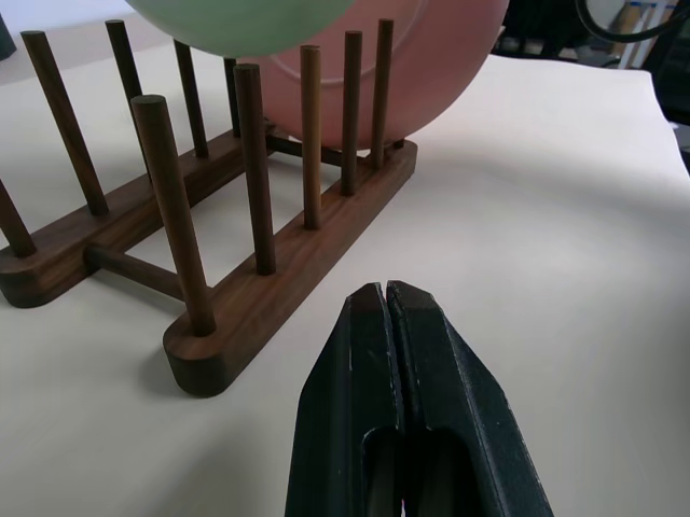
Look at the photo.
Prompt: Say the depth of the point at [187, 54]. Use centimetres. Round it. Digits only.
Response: 22

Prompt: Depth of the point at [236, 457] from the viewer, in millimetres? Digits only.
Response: 127

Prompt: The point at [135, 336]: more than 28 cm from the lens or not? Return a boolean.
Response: false

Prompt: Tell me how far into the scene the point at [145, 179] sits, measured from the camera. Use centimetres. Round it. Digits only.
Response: 23

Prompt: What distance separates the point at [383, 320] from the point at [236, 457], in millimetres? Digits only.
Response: 80

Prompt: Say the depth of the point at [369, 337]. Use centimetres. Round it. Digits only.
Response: 7

